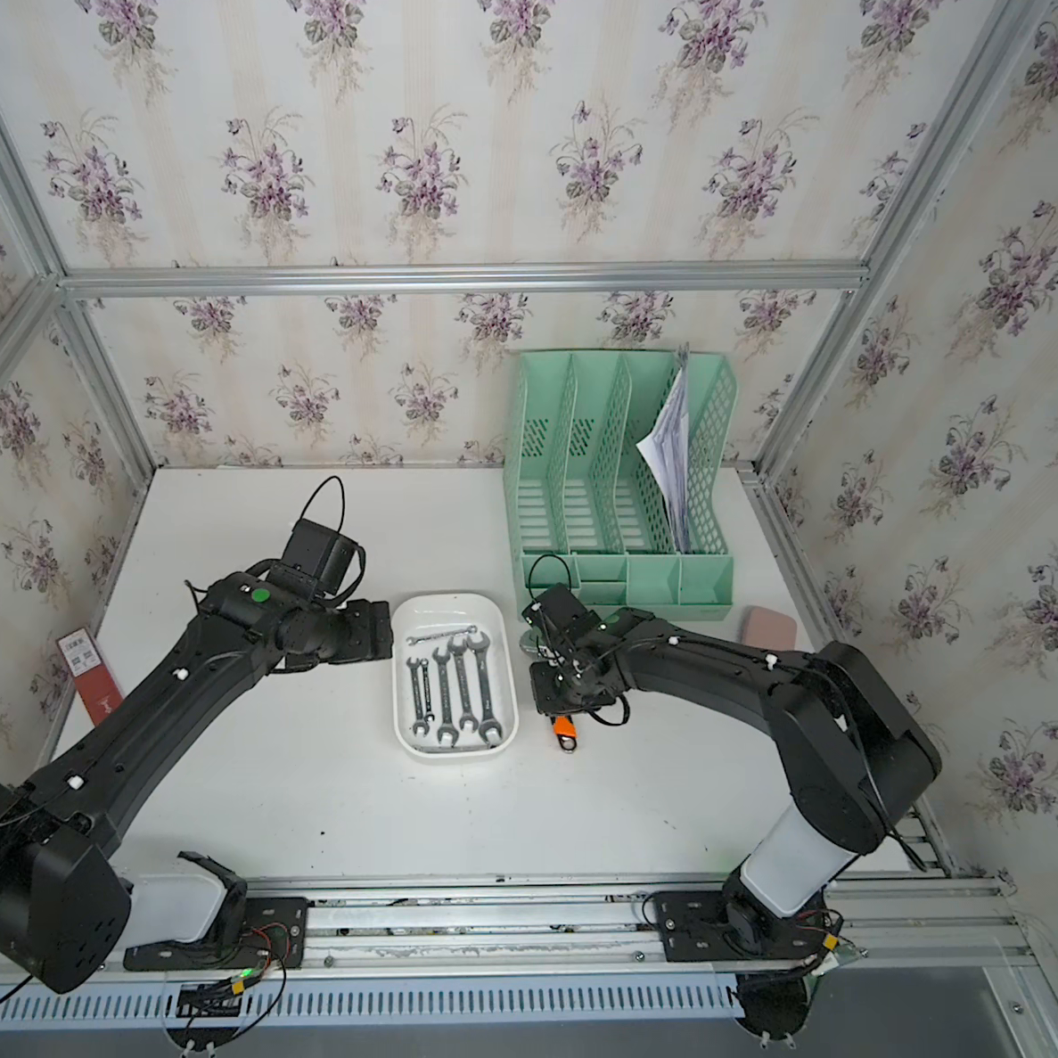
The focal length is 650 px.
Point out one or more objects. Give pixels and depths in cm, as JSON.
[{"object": "white papers in organizer", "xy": [666, 440], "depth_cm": 88.5}]
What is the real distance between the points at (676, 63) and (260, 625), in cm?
82.9
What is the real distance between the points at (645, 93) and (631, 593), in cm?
67.3
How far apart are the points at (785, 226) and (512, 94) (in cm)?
44.0
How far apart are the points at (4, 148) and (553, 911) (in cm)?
114.8
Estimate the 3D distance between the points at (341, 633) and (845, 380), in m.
0.928
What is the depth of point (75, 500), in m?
1.056
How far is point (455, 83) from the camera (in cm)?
81.3
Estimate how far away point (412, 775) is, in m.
0.863
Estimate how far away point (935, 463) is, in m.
0.886
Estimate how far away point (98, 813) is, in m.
0.413
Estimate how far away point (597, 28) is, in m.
0.775
